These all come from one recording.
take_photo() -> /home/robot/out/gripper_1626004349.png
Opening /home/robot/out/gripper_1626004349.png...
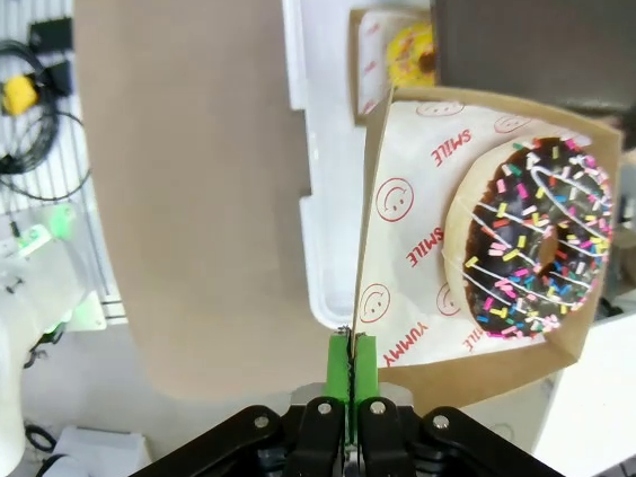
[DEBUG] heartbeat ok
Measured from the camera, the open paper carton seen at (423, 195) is 0.166 metres away.
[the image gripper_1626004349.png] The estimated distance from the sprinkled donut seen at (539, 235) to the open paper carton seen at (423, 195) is 0.053 metres.
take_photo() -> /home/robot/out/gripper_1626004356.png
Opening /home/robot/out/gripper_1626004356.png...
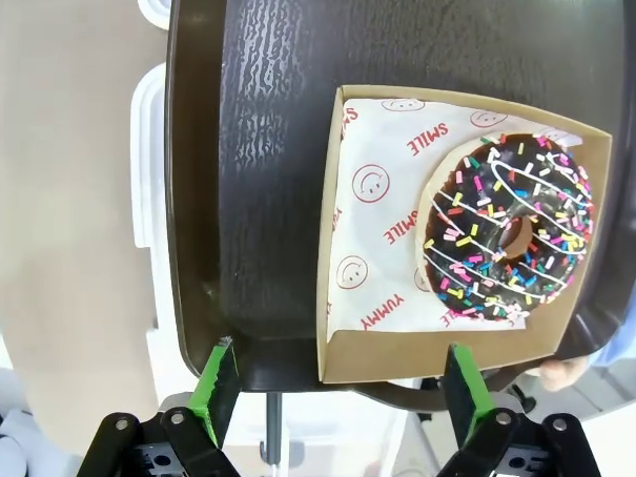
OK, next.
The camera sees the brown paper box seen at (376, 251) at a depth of 0.184 metres.
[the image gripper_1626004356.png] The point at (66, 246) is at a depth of 0.379 metres.
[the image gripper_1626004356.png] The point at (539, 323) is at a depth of 0.215 metres.
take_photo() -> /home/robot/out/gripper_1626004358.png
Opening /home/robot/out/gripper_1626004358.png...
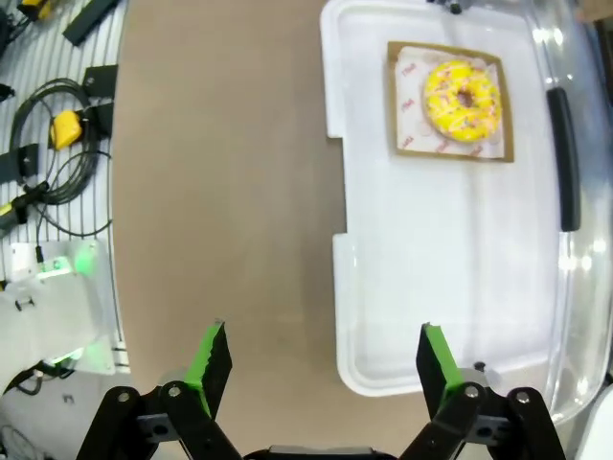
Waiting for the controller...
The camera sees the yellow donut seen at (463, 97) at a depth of 0.331 metres.
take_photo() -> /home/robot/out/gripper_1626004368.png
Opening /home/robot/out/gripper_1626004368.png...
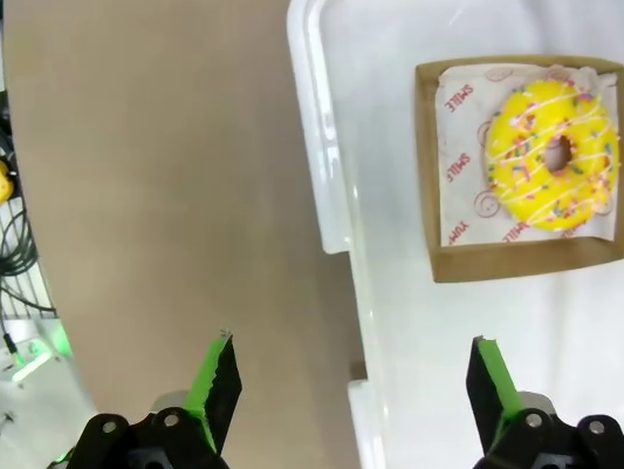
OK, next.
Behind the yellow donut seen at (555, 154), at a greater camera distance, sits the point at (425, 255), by 0.056 metres.
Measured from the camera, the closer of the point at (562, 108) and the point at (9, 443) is the point at (562, 108).
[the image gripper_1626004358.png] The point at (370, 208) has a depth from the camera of 0.368 metres.
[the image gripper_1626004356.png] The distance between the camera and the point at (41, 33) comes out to 0.293 metres.
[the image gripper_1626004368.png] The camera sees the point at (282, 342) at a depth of 0.326 metres.
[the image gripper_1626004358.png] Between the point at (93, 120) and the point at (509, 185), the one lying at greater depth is the point at (93, 120).
